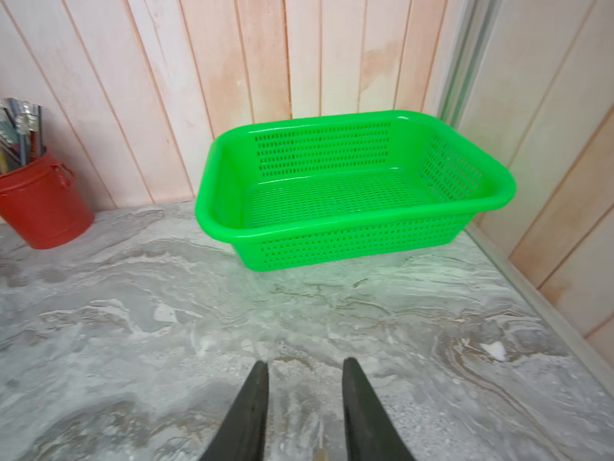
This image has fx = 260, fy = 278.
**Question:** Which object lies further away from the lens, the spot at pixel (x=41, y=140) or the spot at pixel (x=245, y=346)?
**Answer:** spot at pixel (x=41, y=140)

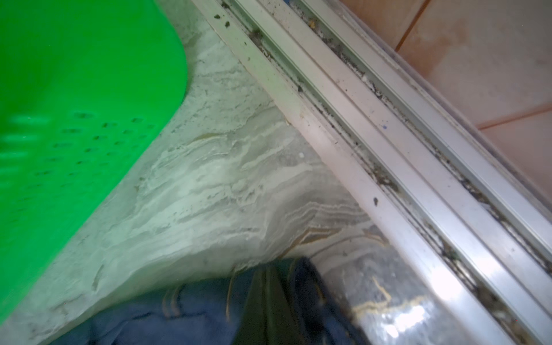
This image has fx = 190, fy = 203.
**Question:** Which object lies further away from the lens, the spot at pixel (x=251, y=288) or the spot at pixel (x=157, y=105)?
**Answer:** spot at pixel (x=157, y=105)

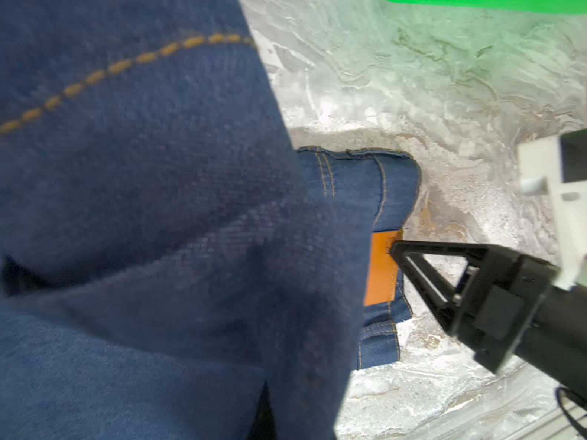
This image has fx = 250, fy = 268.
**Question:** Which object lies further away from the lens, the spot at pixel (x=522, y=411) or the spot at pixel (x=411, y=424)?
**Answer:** spot at pixel (x=522, y=411)

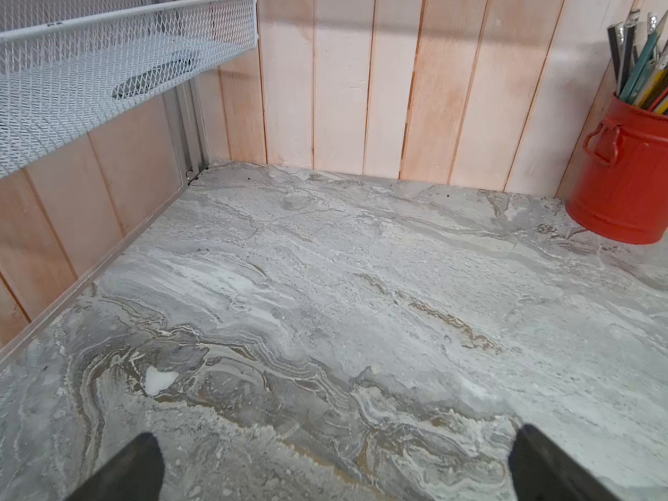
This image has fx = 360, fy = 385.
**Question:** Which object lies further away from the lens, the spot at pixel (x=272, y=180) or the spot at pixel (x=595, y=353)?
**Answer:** spot at pixel (x=272, y=180)

